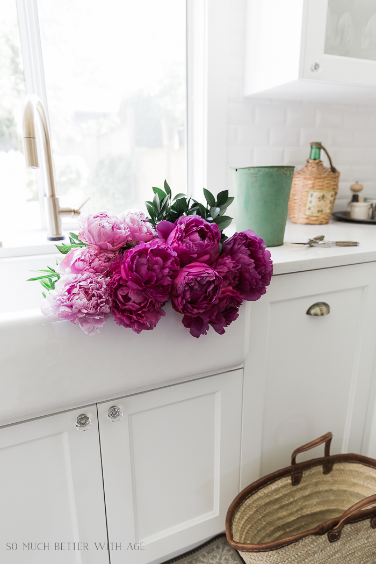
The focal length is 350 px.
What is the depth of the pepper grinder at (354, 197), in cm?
155.5
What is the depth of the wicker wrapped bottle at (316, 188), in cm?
139.7
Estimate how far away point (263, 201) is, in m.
1.01
